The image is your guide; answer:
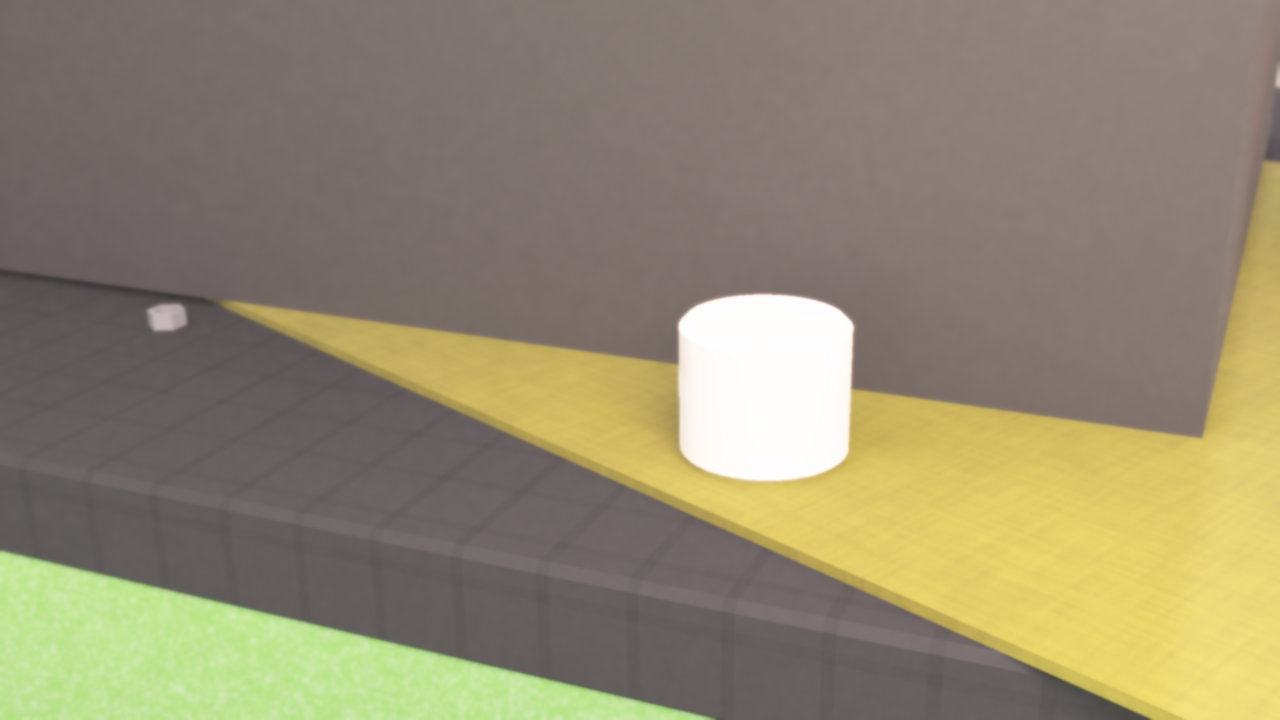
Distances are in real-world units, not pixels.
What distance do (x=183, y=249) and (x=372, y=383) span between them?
10.3cm

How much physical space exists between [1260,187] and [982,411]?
0.921ft

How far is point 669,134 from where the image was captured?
35.8 cm

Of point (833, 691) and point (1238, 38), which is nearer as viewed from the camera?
point (833, 691)

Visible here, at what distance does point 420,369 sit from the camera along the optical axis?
1.241ft

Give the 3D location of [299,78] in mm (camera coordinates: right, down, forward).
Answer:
(-96, -79, 401)

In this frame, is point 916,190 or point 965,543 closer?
point 965,543

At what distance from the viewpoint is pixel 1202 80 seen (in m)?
0.302

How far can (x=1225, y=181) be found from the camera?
0.307 meters

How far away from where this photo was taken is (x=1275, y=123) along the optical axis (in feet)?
2.286

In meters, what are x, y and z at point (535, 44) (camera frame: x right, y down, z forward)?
(-0.027, -0.081, 0.366)

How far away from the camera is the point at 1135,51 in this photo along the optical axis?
1.005ft

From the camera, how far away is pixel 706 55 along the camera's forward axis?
348mm

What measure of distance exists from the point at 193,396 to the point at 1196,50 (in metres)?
0.255

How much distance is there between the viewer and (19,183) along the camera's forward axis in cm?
46.1

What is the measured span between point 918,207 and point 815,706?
0.129m
